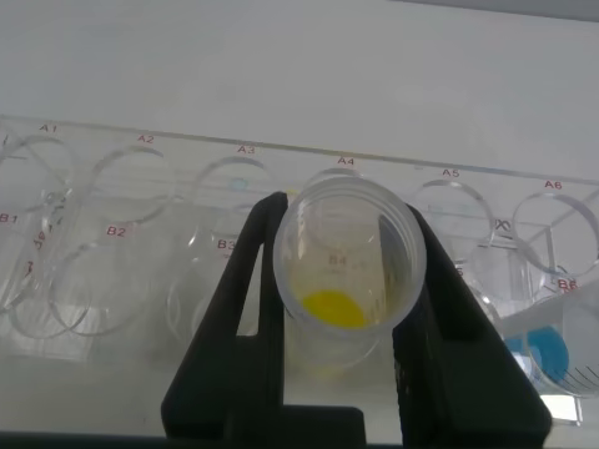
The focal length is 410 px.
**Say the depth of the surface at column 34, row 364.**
0.179 metres

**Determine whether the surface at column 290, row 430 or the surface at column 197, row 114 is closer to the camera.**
the surface at column 290, row 430

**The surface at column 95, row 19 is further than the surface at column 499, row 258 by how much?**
0.068 metres

